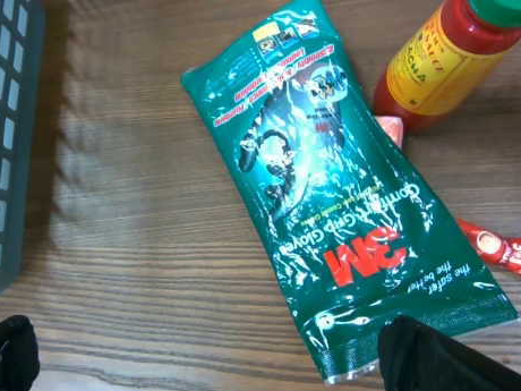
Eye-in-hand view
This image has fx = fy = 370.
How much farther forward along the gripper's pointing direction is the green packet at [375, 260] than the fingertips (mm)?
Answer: Counting only the direction the gripper points, the green packet is ahead of the jaw tips by 156 mm.
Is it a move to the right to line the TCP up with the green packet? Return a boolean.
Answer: True
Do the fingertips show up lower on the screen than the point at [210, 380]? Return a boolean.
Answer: False.
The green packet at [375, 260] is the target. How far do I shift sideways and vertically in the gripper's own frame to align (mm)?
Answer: The alignment correction needed for the green packet at [375, 260] in the gripper frame is 120 mm right and 84 mm down.
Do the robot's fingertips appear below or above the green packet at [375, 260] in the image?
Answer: The robot's fingertips appear below the green packet at [375, 260] in the image.
